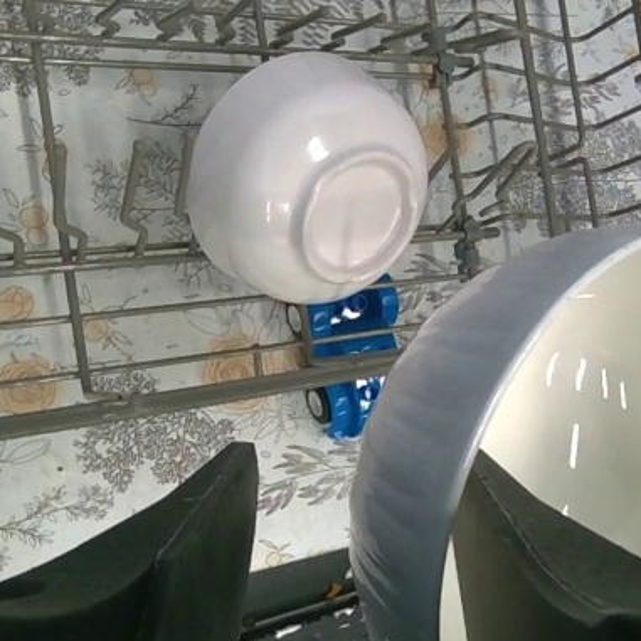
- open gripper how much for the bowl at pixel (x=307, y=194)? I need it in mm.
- Approx. 98 millimeters.
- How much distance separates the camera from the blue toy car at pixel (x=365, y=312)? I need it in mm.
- Approx. 406 millimeters.
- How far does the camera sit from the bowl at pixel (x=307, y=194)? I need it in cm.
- Approx. 28.2 centimeters.
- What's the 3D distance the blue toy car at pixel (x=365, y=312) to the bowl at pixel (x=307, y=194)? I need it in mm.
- Approx. 131 millimeters.
